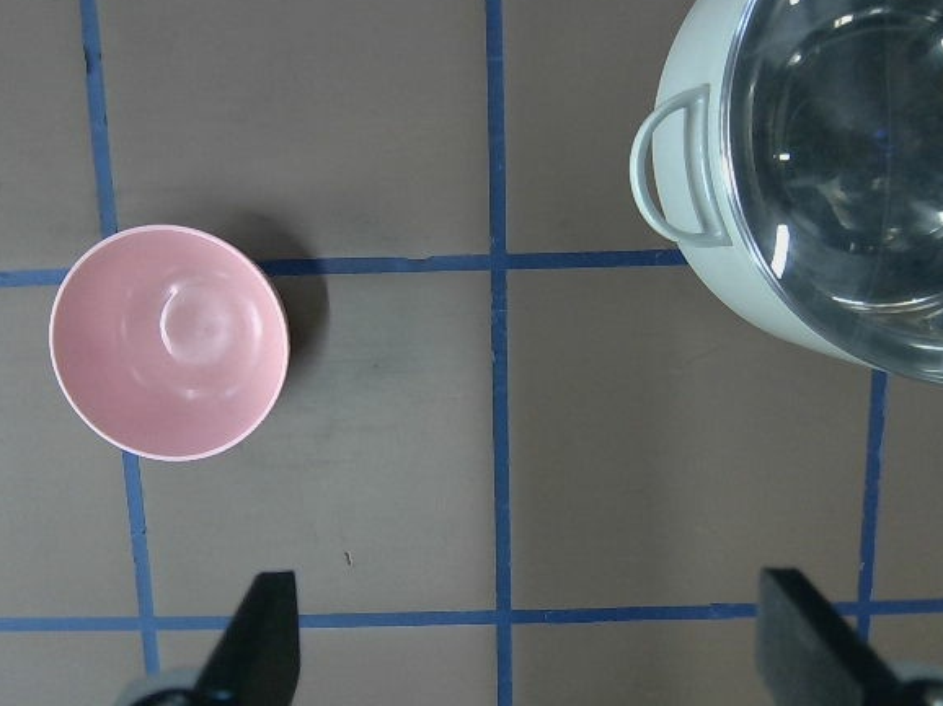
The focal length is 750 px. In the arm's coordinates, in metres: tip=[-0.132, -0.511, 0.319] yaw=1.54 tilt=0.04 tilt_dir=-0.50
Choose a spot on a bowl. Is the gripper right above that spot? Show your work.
Bowl: pixel (168, 323)
Spot straight below the gripper: (493, 337)
Gap right in the image ~ -0.202 m
Gap up in the image ~ 0.011 m
Image right, in the arm's axes = (cos(yaw), sin(yaw)) = (cos(1.54), sin(1.54)) = (0.031, 1.000)
Image up, in the arm's axes = (-sin(yaw), cos(yaw)) = (-1.000, 0.031)
Move = gap right * image right + gap up * image up = -0.202 * (0.031, 1.000) + 0.011 * (-1.000, 0.031) = (-0.017, -0.202) m
Goal = tip + move = (-0.132, -0.511) + (-0.017, -0.202) = (-0.149, -0.713) m
Length of the move = sqrt((-0.017)**2 + (-0.202)**2) = 0.203 m
Lined up (within 0.02 m)? 0.203 >= 0.02, so no
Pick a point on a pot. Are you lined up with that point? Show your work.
Pot: pixel (813, 127)
Spot straight below the gripper: (493, 337)
Gap right in the image ~ 0.172 m
Gap up in the image ~ 0.122 m
Image right, in the arm's axes = (cos(yaw), sin(yaw)) = (cos(1.54), sin(1.54)) = (0.031, 1.000)
Image up, in the arm's axes = (-sin(yaw), cos(yaw)) = (-1.000, 0.031)
Move = gap right * image right + gap up * image up = 0.172 * (0.031, 1.000) + 0.122 * (-1.000, 0.031) = (-0.117, 0.176) m
Goal = tip + move = (-0.132, -0.511) + (-0.117, 0.176) = (-0.249, -0.335) m
Length of the move = sqrt((-0.117)**2 + 0.176**2) = 0.211 m
Lined up (within 0.02 m)? 0.211 >= 0.02, so no
